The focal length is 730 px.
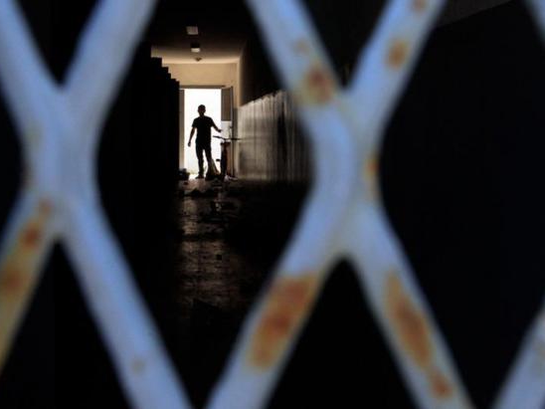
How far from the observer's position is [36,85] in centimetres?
62

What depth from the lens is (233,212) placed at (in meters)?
9.63

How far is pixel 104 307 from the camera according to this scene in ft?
2.13

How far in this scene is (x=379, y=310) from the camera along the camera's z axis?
0.67 meters

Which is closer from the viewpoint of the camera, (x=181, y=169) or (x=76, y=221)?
(x=76, y=221)

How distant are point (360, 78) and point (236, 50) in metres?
16.3

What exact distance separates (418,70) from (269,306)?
8.37ft

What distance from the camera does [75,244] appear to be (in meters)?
0.64

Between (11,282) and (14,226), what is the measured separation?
0.05 m

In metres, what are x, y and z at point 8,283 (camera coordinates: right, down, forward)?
(-0.23, 0.07, 0.64)

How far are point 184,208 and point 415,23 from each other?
9.76 metres

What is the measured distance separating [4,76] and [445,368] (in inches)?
18.7

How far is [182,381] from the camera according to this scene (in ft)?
9.79

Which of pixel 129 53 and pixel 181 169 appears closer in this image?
pixel 129 53

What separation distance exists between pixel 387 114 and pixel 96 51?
262 mm

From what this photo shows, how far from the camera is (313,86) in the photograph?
637 millimetres

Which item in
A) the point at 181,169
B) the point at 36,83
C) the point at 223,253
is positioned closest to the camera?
the point at 36,83

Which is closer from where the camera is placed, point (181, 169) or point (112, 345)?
point (112, 345)

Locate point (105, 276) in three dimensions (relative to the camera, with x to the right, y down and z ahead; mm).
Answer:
(-146, 63, 643)

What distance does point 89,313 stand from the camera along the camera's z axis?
3.33m

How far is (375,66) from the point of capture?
2.15 feet

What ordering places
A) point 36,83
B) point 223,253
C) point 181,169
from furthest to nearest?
point 181,169 → point 223,253 → point 36,83

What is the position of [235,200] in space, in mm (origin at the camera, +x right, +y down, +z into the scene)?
(-589, -63, 11580)
